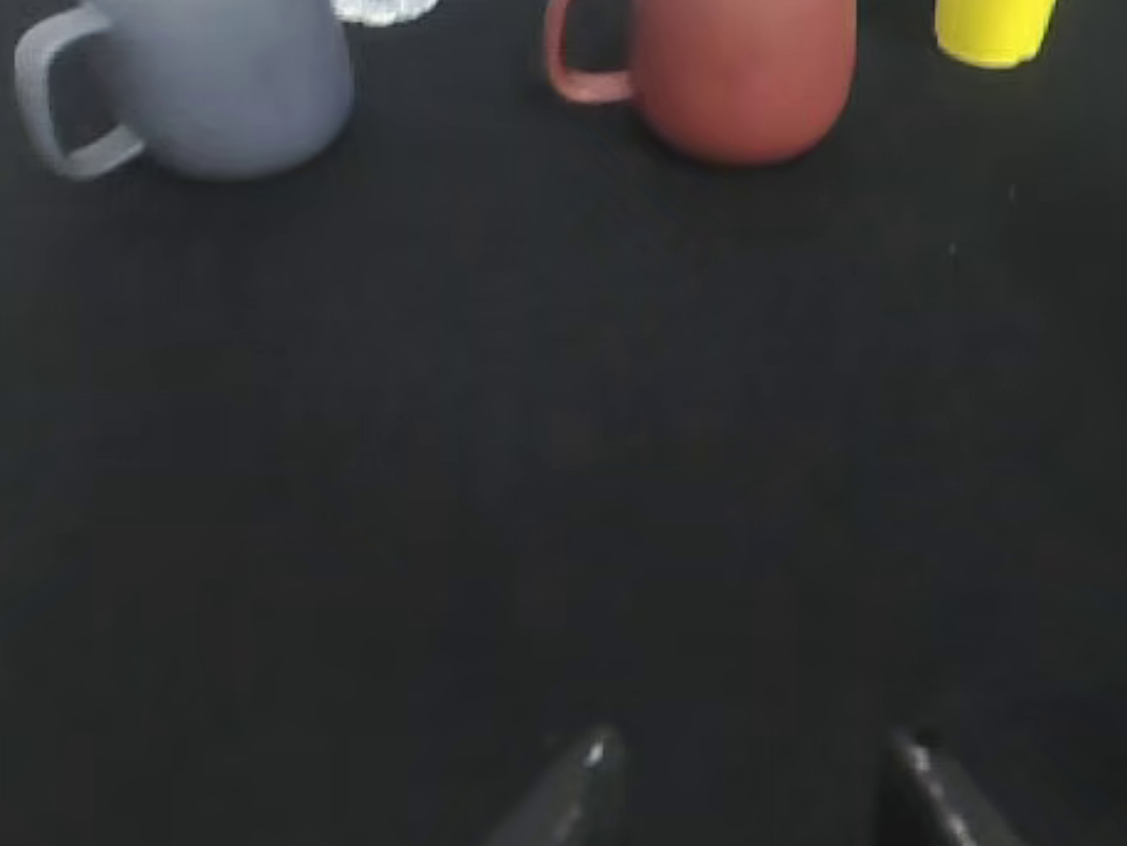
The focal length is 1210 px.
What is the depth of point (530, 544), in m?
0.354
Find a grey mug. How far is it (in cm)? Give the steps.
Location: (195, 60)
Endpoints: (13, 65), (350, 65)
Size in the image = 350 - 13 = 337 px
Physical size ≈ 11.5 cm
Depth = focal length * physical size / size in the image = 1210 * 11.5 / 337 = 41.3 cm
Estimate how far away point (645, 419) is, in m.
0.389
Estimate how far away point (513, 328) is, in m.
0.414
